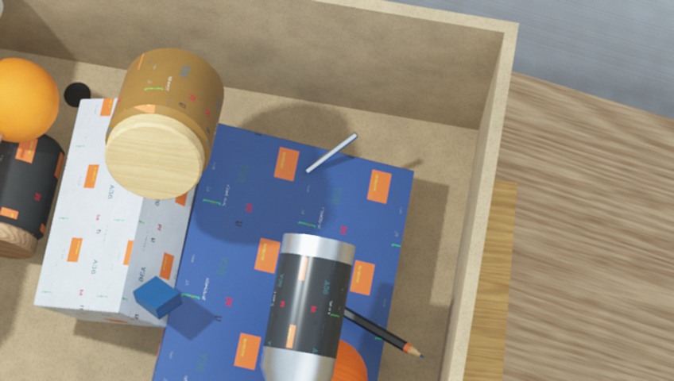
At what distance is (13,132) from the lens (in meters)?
1.16

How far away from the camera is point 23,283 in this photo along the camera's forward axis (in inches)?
48.91

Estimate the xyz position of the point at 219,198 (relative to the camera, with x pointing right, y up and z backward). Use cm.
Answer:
(-10.0, -0.7, -117.7)

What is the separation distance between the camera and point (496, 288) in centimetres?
124.3

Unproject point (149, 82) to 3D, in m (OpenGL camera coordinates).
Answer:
(-0.143, 0.083, -1.055)

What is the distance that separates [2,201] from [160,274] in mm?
159

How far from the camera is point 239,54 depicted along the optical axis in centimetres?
122.1

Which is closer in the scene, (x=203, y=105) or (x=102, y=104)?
(x=203, y=105)

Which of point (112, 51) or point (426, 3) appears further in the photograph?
point (426, 3)

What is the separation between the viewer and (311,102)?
129.6 cm

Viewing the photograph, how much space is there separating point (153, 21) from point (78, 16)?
0.07m

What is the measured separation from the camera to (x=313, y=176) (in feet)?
3.94

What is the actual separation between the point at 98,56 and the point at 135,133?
28.5cm

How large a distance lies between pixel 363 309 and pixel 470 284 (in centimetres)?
17.9

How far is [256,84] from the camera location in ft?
4.20

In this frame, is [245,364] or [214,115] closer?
[214,115]

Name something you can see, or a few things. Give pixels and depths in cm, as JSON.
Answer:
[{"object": "jar", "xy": [164, 124], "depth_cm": 102.1}]

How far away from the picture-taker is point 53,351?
1223 mm
